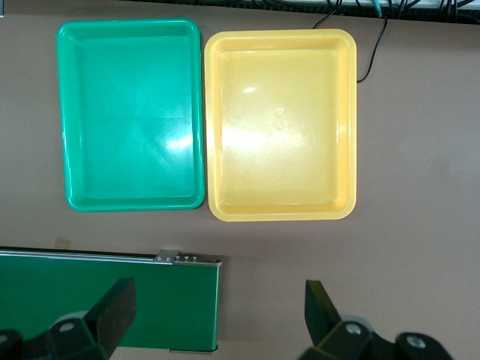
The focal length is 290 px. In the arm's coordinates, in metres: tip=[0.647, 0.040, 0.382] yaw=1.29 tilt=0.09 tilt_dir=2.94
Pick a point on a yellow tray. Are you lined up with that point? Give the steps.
Yellow tray: at (280, 88)
Spot straight below the gripper: (235, 208)
Gap right in the image ~ 0.085 m
Gap up in the image ~ 0.220 m
Image right, in the arm's axes = (cos(yaw), sin(yaw)) = (cos(1.29), sin(1.29)) = (0.277, 0.961)
Image up, in the arm's axes = (-sin(yaw), cos(yaw)) = (-0.961, 0.277)
Move = gap right * image right + gap up * image up = 0.085 * (0.277, 0.961) + 0.220 * (-0.961, 0.277) = (-0.188, 0.143) m
Goal = tip + move = (0.647, 0.040) + (-0.188, 0.143) = (0.459, 0.183) m
Length of the move = sqrt((-0.188)**2 + 0.143**2) = 0.236 m
Lined up (within 0.02 m)? 0.236 >= 0.02, so no
